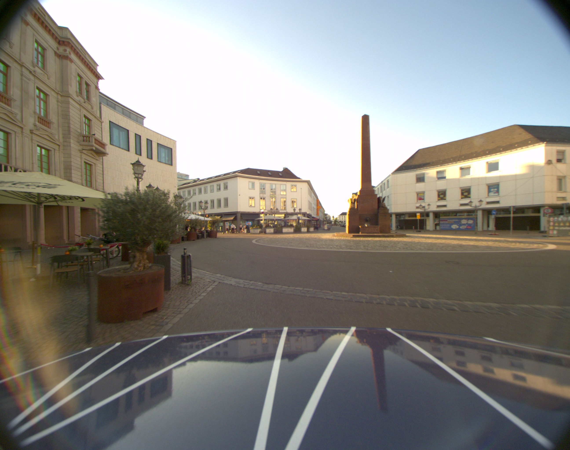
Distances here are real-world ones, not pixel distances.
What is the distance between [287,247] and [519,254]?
36.2 feet

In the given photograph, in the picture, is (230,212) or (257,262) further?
(230,212)

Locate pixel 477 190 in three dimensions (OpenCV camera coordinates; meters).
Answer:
(30.68, -5.88, 32.11)

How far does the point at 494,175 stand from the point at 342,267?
127ft

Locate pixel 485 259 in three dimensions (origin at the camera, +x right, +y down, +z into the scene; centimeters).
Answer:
(775, 126, 780)

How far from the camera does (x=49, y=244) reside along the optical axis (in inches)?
601

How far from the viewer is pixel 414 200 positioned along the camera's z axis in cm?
3846

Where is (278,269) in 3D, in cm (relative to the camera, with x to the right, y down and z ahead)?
(-27, 148, 696)

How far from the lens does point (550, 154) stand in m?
26.2

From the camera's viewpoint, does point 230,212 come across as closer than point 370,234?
No

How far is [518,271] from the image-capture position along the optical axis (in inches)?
236

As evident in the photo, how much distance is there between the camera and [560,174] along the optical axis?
26.4 metres

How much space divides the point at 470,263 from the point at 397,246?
15.5 feet

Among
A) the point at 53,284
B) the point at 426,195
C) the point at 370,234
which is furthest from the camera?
the point at 426,195

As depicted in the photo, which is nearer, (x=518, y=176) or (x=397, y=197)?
(x=518, y=176)

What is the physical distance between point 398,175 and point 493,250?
1342 inches

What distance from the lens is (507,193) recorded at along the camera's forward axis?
2925 centimetres

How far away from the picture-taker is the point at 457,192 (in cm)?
3414

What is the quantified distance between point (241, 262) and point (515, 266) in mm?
9642

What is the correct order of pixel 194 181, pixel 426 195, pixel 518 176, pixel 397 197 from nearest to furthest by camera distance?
pixel 518 176, pixel 426 195, pixel 397 197, pixel 194 181

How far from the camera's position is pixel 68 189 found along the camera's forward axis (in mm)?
5483

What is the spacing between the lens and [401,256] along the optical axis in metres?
8.67

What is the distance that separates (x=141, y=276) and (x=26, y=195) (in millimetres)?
3960
